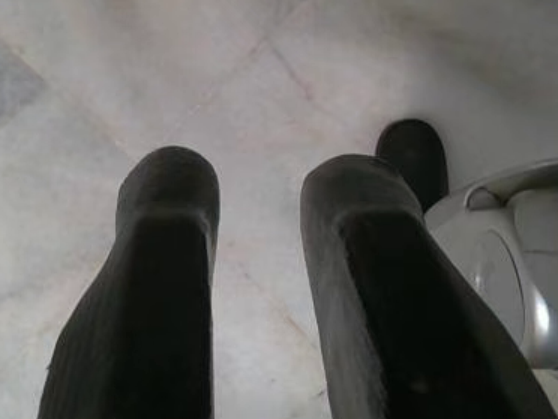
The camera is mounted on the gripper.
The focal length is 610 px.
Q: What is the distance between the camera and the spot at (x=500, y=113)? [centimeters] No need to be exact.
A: 61 centimeters or so.
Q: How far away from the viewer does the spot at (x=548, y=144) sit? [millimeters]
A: It's roughly 618 millimeters from the lens.
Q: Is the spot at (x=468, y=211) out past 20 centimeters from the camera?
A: Yep.
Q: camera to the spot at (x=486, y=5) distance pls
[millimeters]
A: The depth is 594 millimeters.
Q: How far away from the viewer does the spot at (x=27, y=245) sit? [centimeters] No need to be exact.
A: Depth: 67 centimeters.
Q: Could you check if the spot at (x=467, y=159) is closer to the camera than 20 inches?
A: Nope.
